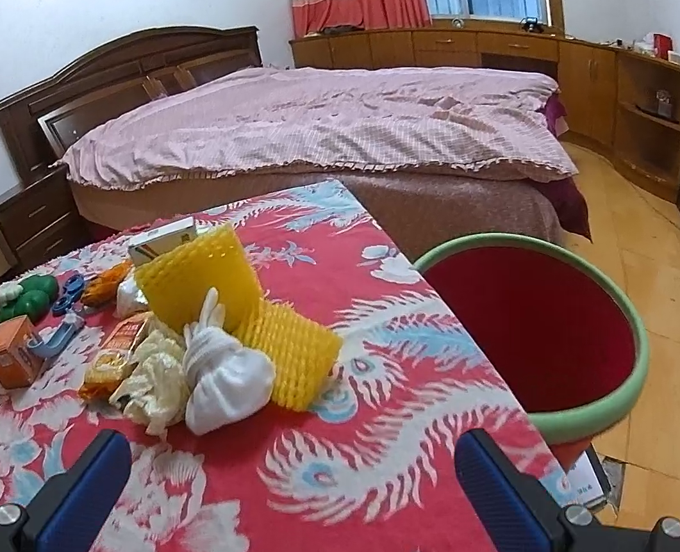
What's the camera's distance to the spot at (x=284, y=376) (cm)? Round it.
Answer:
22 cm
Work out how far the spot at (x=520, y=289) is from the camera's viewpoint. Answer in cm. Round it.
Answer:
41 cm
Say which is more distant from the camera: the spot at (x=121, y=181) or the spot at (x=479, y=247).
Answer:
The spot at (x=121, y=181)
